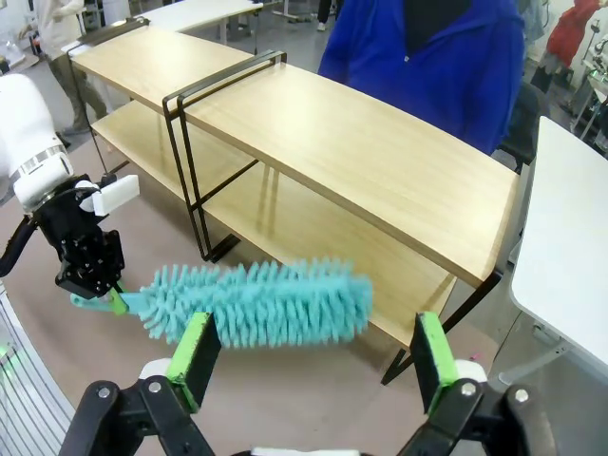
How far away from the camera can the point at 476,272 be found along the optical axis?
283 mm

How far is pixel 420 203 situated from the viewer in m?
0.331

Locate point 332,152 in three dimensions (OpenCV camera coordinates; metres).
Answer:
(0.031, -0.090, 0.367)

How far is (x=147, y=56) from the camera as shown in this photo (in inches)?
20.08

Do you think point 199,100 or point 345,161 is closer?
point 345,161

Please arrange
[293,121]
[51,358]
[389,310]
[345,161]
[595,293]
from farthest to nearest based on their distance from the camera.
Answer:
[595,293], [51,358], [389,310], [293,121], [345,161]

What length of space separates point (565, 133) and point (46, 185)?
1891 millimetres

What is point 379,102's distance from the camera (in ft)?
1.488

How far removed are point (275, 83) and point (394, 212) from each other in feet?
0.893

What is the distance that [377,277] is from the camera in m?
0.486

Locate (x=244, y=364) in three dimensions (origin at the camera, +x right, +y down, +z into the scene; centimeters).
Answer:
(-10.1, 21.8, 54.6)

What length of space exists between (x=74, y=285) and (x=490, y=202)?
1.601 feet

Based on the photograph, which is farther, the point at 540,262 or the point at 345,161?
the point at 540,262

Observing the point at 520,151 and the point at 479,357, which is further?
the point at 520,151

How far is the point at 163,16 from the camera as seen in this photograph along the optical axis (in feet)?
5.264

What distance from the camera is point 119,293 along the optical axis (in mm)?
406

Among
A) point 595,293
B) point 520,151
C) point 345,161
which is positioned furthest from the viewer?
point 520,151

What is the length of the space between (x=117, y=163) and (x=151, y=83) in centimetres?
46.5

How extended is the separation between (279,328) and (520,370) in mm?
1075

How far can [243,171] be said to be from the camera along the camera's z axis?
0.603 m

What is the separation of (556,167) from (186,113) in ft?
4.326

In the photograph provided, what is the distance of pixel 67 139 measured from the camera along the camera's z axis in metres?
2.085

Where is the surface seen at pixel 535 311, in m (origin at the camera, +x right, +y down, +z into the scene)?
(0.541, 0.179, 0.667)
